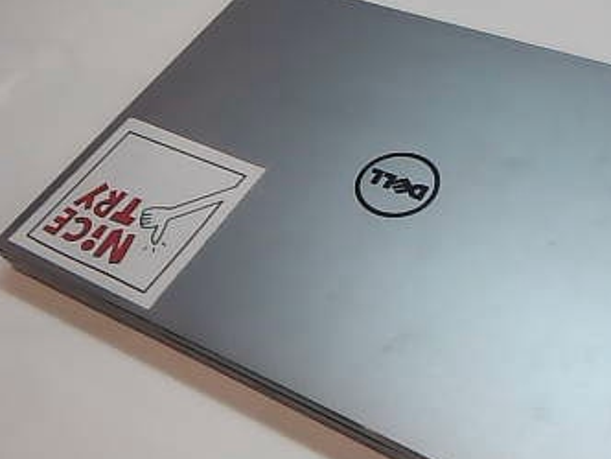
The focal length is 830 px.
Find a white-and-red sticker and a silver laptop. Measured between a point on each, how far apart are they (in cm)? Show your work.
White-and-red sticker: at (124, 223), depth ≈ 40.1 cm
Silver laptop: at (484, 249), depth ≈ 36.5 cm
Difference in the image plane ≈ 16.9 cm
Depth difference = 40.1 − 36.5 = 3.6 cm
Straight-line distance = √(difference in the image plane² + depth difference²) = √(16.9² + 3.6²) = 17.3 cm
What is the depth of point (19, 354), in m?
0.388
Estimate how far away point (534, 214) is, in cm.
37.3
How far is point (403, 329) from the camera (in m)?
0.347
